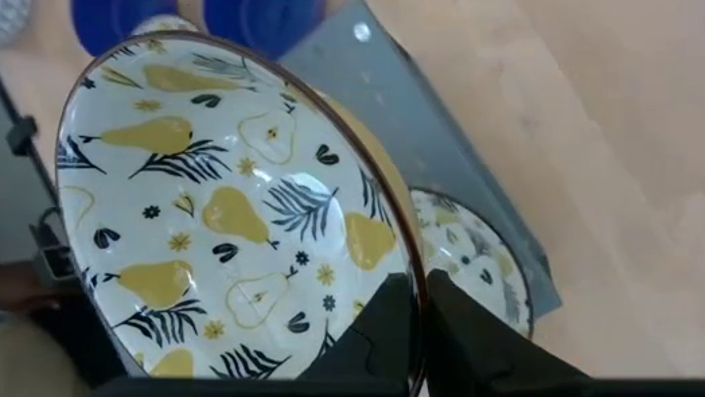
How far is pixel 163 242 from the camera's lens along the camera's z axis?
150mm

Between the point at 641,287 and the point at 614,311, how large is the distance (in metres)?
0.03

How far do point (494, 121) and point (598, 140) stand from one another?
80 mm

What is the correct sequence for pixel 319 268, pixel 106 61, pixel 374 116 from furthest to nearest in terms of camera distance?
pixel 374 116 > pixel 319 268 > pixel 106 61

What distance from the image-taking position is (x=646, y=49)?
0.31 metres

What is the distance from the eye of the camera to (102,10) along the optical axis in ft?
1.69

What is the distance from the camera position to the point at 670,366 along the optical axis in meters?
0.31

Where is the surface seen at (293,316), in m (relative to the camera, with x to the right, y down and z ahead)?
(-0.019, 0.040, 0.143)

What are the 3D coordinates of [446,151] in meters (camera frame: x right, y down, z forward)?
(0.051, -0.026, 0.237)

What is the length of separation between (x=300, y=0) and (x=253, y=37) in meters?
0.06

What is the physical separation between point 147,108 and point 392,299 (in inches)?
3.79

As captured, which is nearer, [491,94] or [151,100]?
[151,100]

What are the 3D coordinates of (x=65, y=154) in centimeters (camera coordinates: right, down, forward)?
(-8.8, -1.3, 13.5)

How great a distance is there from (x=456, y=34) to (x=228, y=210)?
0.957 feet

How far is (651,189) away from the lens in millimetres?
313

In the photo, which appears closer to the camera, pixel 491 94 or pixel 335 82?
pixel 335 82

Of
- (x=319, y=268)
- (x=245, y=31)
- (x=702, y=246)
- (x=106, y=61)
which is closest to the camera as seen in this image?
(x=106, y=61)

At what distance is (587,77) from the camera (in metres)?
0.33

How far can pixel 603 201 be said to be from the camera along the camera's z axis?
32.6 centimetres

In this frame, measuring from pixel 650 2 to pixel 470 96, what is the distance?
14.1cm

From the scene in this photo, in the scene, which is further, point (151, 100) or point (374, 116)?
point (374, 116)

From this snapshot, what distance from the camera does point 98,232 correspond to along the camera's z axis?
14.4cm

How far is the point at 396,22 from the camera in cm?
38.8
